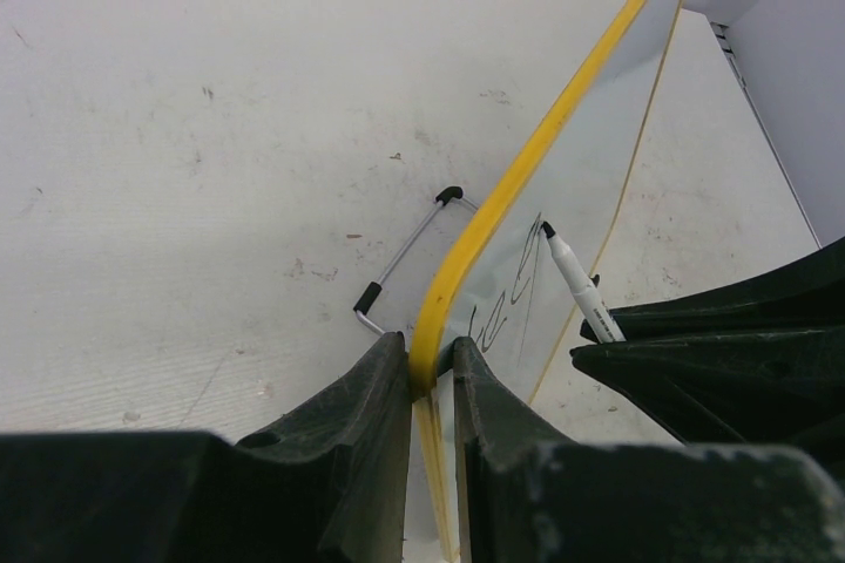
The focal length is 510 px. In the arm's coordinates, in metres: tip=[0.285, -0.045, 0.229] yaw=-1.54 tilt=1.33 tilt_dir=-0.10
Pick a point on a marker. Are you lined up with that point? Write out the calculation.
Marker: at (579, 282)
Spot straight below the gripper: (429, 345)
Gap right in the image ~ 0.073 m
Gap up in the image ~ 0.043 m
Image right, in the arm's axes = (cos(yaw), sin(yaw)) = (cos(-1.54), sin(-1.54)) = (0.031, -1.000)
Image up, in the arm's axes = (-sin(yaw), cos(yaw)) = (1.000, 0.031)
Move = gap right * image right + gap up * image up = 0.073 * (0.031, -1.000) + 0.043 * (1.000, 0.031) = (0.045, -0.072) m
Target = tip + move = (0.285, -0.045) + (0.045, -0.072) = (0.330, -0.117) m
Distance to move = sqrt(0.045**2 + (-0.072)**2) = 0.085 m
Lined up (within 0.02 m)? 0.085 >= 0.02, so no
